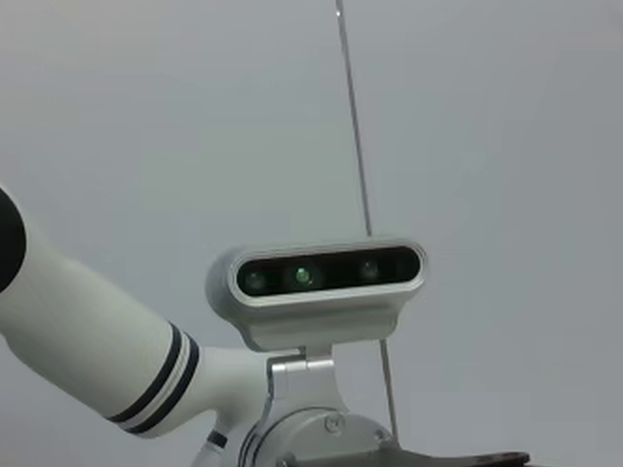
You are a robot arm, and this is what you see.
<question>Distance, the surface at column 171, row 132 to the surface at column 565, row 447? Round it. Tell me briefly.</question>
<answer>Estimated: 39 cm.</answer>
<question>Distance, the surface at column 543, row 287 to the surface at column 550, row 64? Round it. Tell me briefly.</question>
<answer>Estimated: 18 cm.</answer>
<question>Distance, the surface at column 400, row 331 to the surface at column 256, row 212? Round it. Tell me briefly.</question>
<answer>Estimated: 14 cm.</answer>
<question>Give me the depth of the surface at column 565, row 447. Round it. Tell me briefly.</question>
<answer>It's 90 cm away.</answer>
